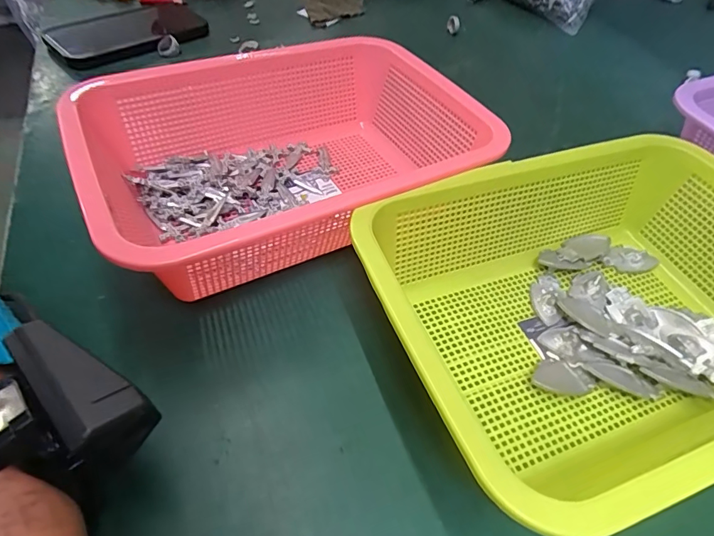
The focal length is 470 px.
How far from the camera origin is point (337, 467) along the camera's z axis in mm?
247

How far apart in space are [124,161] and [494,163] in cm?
26.4

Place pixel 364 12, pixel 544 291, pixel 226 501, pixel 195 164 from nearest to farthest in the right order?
pixel 226 501
pixel 544 291
pixel 195 164
pixel 364 12

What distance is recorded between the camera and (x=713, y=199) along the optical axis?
0.327 meters

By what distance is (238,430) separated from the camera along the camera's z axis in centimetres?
25.4

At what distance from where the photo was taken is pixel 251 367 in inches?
11.09

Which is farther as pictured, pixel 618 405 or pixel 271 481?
pixel 618 405

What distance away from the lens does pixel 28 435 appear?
0.572ft

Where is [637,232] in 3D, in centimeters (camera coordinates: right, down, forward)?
(22.0, -2.8, 36.8)

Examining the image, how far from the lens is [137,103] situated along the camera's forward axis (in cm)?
33.6

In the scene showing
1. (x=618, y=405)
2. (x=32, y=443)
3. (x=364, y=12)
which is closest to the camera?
(x=32, y=443)

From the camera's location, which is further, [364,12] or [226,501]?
[364,12]

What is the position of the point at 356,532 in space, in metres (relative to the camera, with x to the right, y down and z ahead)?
(0.000, 0.128, 0.226)

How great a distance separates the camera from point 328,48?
1.308ft

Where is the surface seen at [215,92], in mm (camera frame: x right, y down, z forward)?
(-111, -138, 369)

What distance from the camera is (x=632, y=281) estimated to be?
1.128ft

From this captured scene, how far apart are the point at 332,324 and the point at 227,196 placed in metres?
0.130

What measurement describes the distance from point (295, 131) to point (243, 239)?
0.695ft

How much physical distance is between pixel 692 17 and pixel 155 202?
796 millimetres

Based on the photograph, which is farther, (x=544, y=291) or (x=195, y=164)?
(x=195, y=164)

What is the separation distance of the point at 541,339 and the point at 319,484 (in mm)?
164

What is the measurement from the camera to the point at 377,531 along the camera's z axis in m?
0.227

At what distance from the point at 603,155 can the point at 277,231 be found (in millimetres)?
232
